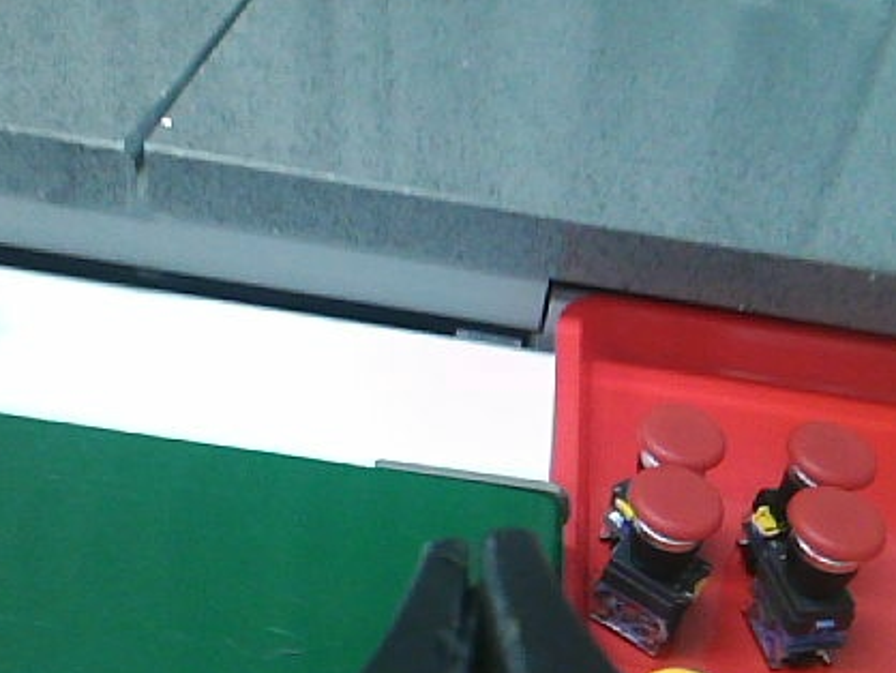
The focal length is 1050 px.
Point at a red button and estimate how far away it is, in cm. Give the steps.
Location: (834, 457)
Opposite edges: (787, 446), (875, 463)
Span in the image = √((875 − 787)² + (463 − 446)²) = 90 px
True span ≈ 3.6 cm
Depth = focal length × true span ÷ span in the image = 1050 × 3.6 ÷ 90 = 42.0 cm
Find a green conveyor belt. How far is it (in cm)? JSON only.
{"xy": [48, 611], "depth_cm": 35.2}
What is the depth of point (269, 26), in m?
0.670
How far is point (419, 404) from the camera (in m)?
0.556
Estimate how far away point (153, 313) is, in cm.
58.7
